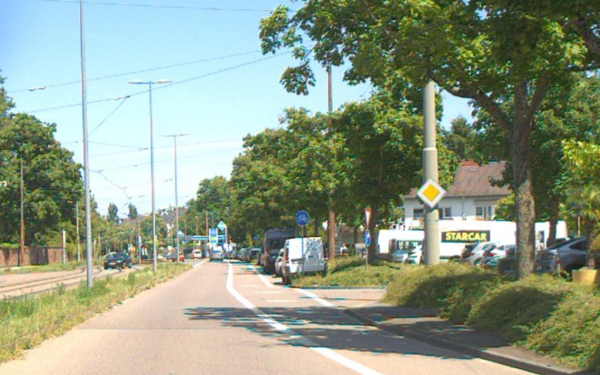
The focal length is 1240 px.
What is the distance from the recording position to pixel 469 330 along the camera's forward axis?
20829mm

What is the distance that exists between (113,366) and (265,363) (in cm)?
203

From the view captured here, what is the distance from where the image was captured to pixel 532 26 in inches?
745

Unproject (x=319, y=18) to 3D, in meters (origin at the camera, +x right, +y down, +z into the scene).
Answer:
(0.39, -3.37, 26.55)

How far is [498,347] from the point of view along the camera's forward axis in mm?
18034

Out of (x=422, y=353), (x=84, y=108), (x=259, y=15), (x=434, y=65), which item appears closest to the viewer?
(x=422, y=353)

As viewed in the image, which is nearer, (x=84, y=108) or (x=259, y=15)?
(x=259, y=15)

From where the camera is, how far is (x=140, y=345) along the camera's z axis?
19.1 meters

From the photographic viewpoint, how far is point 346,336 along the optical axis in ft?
69.5

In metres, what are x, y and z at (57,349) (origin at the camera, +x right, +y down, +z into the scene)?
(-3.63, 2.31, 18.36)

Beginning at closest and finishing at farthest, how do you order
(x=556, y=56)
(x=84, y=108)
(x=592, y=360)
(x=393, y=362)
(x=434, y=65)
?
(x=592, y=360)
(x=393, y=362)
(x=556, y=56)
(x=434, y=65)
(x=84, y=108)

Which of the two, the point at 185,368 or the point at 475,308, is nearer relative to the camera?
the point at 185,368

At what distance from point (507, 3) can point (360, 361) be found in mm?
5523

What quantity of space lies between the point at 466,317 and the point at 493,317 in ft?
5.26

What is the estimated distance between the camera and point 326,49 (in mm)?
27678

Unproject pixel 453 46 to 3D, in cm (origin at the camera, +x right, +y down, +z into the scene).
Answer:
(262, -232, 2213)

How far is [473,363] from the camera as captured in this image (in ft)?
54.1

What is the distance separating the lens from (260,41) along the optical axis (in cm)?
2707

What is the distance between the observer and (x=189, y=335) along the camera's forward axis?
69.3 ft

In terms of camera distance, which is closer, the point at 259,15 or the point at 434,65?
the point at 434,65

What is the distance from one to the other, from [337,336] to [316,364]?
16.2 ft

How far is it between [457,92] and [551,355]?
402 inches

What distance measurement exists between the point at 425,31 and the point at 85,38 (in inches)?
613
